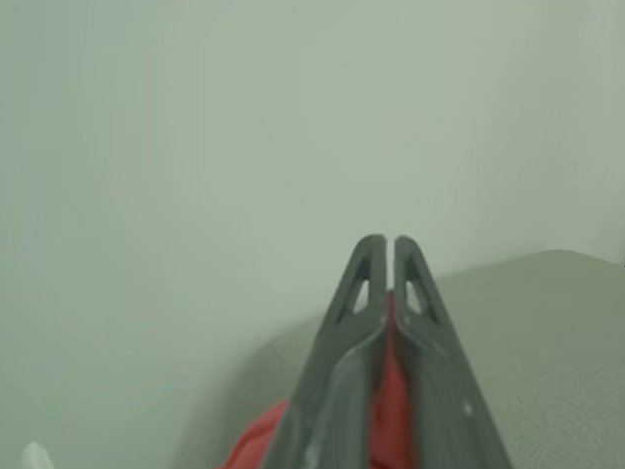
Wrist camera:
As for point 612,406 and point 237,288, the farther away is point 237,288.
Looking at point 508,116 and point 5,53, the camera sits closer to point 5,53.
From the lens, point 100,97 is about 53.3 cm away.
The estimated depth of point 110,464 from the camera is 69.0 cm.
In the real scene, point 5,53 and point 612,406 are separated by 78.3 cm, point to point.
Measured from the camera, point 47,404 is 60.6 cm away.
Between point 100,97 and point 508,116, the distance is 81.4 cm.
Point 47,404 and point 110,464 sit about 14.6 cm from each other.
